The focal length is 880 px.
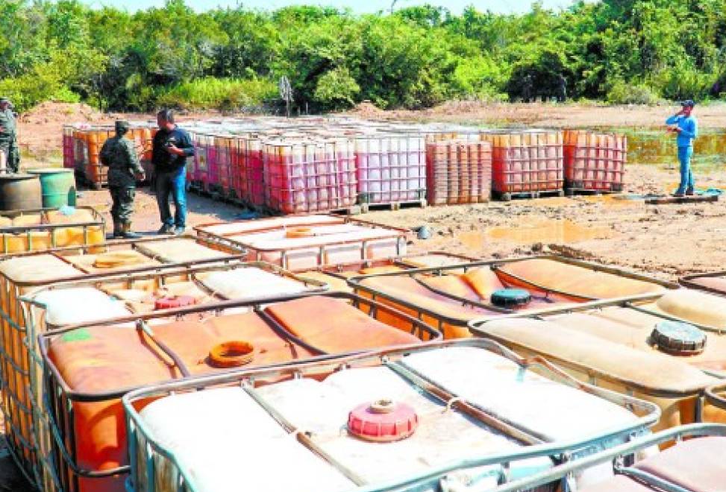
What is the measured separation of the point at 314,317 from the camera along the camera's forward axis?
4.42 m

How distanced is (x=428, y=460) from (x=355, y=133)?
15.8m

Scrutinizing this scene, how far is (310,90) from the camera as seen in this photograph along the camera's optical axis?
48.2 m

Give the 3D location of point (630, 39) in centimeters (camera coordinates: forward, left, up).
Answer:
(4997, -1533, 1184)

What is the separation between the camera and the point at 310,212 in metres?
15.7

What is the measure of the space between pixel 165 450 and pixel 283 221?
5.72m

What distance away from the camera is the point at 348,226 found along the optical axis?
8173 mm

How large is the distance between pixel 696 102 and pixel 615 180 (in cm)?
3020

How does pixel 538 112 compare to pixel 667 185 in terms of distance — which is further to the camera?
pixel 538 112

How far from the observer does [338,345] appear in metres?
4.08

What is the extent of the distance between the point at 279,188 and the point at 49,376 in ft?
38.4

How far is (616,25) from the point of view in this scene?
170ft

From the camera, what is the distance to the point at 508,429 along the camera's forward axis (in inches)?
117

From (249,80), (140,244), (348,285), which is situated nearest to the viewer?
(348,285)

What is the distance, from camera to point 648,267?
11.8 metres

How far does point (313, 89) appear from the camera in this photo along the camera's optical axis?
157ft

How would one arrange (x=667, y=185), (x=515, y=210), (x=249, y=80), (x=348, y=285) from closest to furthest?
(x=348, y=285)
(x=515, y=210)
(x=667, y=185)
(x=249, y=80)

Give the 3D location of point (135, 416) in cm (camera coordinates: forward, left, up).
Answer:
(304, 78, -59)

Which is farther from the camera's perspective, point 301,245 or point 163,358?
point 301,245

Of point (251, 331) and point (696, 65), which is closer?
point (251, 331)

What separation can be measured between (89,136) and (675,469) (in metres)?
19.9

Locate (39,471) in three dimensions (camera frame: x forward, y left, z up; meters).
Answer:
(5.05, 1.84, -1.29)

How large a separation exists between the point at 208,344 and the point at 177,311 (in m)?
0.46
